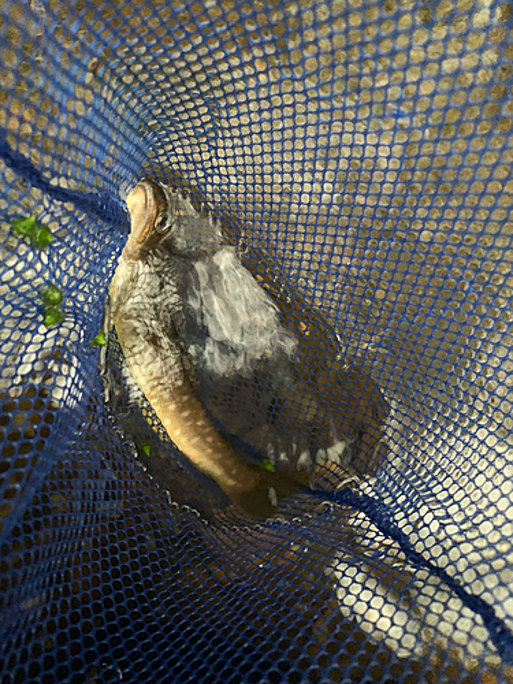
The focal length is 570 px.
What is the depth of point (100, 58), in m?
0.106
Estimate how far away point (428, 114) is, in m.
0.124
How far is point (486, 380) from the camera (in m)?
0.117
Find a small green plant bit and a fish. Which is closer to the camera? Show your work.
Small green plant bit: at (32, 231), depth ≈ 10.1 cm
Fish: at (167, 349), depth ≈ 15.0 cm
Comparison: 10.1 < 15.0
Answer: small green plant bit
